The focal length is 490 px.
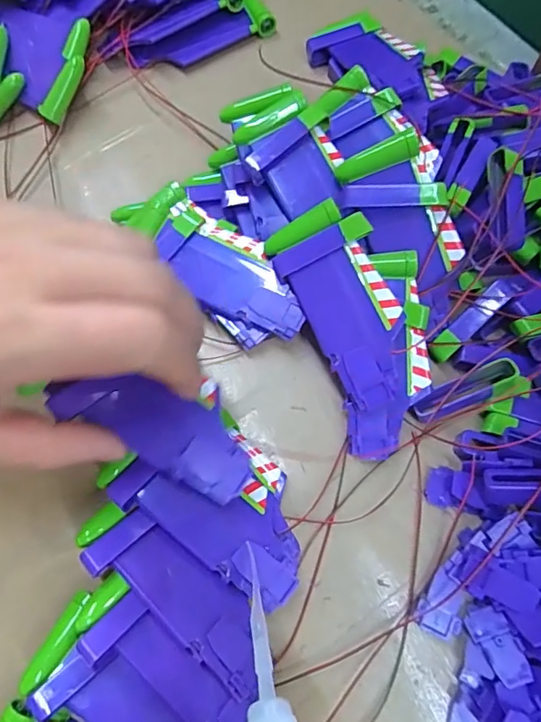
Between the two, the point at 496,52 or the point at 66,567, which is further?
the point at 496,52

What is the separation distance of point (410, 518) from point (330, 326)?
0.296 ft

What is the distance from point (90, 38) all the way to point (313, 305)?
0.219 metres

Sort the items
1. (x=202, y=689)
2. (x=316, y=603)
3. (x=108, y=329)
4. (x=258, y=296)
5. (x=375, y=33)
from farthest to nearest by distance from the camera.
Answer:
(x=375, y=33)
(x=258, y=296)
(x=316, y=603)
(x=202, y=689)
(x=108, y=329)

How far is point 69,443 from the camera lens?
16.7 cm

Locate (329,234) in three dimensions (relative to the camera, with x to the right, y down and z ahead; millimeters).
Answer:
(26, -56, 215)

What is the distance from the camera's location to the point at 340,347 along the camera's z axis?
0.217 meters

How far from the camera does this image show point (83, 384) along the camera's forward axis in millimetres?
177

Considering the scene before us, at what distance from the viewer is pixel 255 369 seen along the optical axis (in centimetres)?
24.0

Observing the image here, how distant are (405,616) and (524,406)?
10.4cm

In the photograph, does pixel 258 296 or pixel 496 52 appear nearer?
pixel 258 296

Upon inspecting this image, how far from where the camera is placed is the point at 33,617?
208 mm

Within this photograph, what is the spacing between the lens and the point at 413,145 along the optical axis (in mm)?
214

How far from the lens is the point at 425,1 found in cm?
31.8

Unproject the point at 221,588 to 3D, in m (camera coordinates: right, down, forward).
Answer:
(-0.020, 0.091, 0.195)

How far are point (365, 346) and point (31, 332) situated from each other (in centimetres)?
13.3

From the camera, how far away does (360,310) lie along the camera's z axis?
0.215 m

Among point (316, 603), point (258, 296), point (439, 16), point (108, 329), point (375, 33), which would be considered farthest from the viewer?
point (439, 16)

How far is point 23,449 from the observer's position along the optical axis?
161 mm

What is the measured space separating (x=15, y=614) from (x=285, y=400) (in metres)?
0.148

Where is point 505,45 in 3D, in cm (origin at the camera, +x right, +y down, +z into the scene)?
(14.7, -19.7, 30.6)

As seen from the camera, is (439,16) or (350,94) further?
(439,16)

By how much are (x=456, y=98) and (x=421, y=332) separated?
0.131m
